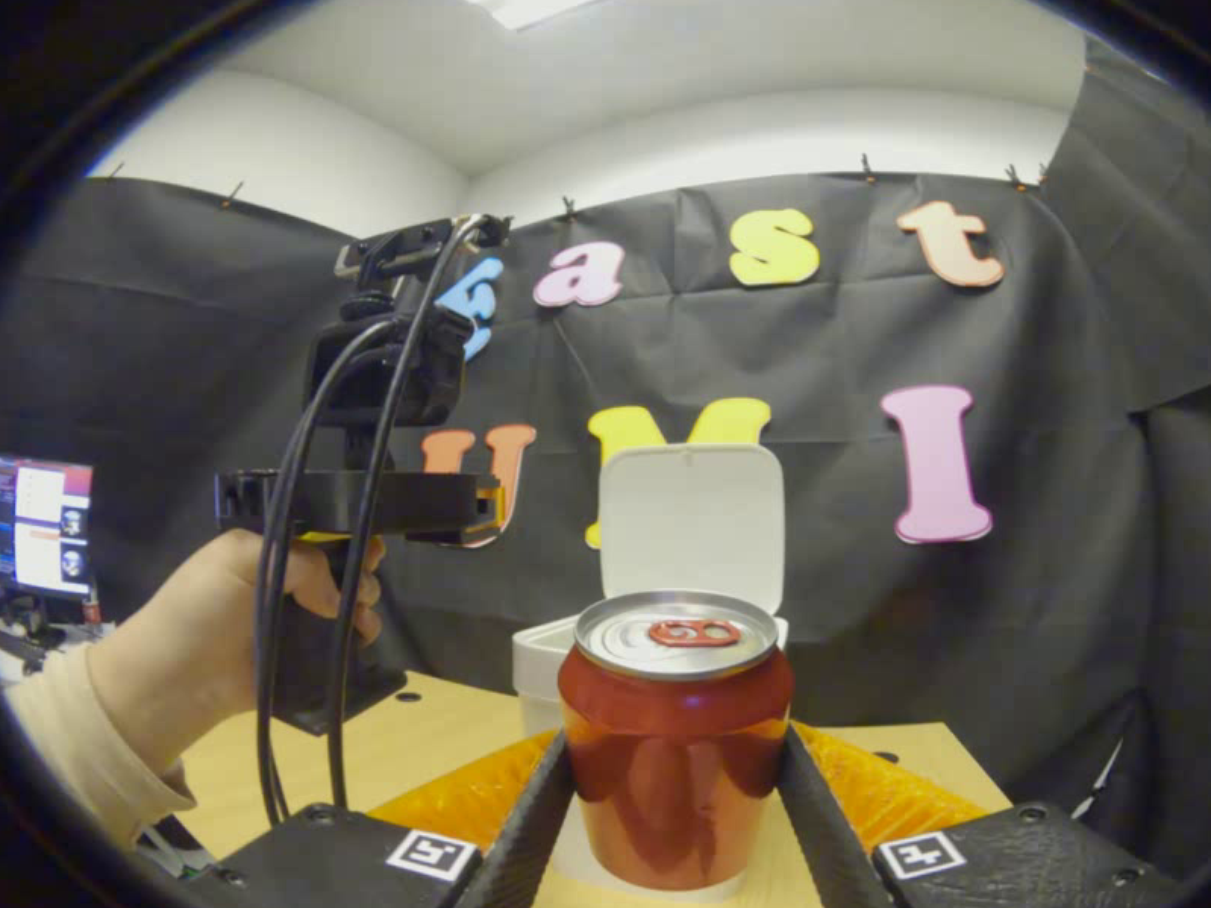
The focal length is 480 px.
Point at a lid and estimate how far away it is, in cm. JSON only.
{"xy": [691, 493], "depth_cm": 48.3}
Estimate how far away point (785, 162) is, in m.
0.92
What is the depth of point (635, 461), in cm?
49.9
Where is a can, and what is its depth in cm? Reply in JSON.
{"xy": [678, 682], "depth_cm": 10.0}
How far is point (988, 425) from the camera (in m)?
0.69
